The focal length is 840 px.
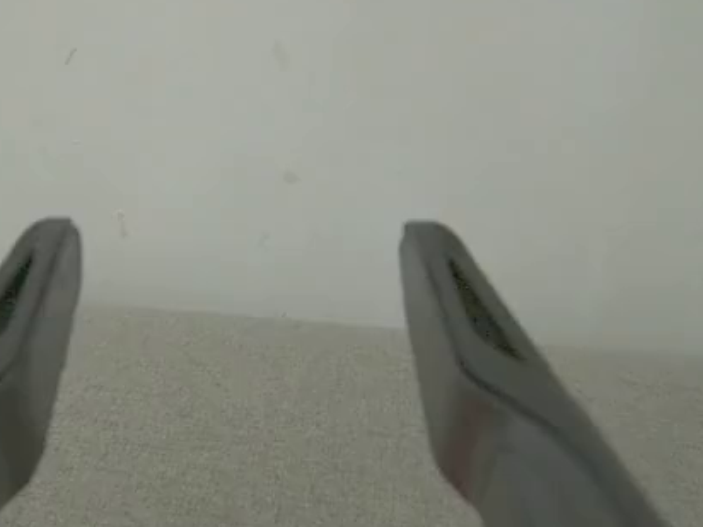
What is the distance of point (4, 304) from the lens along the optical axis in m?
0.092

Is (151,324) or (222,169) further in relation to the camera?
(222,169)

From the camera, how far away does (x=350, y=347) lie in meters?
0.472

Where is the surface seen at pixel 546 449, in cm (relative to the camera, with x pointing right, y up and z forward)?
(1.7, -1.6, 8.1)

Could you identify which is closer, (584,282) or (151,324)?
(151,324)

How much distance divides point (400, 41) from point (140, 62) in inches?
6.89

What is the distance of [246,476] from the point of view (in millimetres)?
362

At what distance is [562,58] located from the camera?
530 mm

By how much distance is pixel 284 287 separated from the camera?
63.0cm

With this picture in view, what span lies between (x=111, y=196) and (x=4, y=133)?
9.2cm

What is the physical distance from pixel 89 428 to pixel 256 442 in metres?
0.075

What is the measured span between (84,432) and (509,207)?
0.324 meters

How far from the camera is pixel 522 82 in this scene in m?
0.539

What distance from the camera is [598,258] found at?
0.598 m

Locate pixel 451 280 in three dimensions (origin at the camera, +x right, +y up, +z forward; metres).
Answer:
(0.011, -0.002, 0.099)

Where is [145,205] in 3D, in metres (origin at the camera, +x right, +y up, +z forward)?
(-0.151, 0.041, 0.605)

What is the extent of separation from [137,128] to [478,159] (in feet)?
0.769

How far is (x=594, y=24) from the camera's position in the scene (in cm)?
51.7

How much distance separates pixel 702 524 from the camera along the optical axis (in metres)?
0.367

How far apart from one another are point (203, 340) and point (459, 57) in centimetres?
23.8
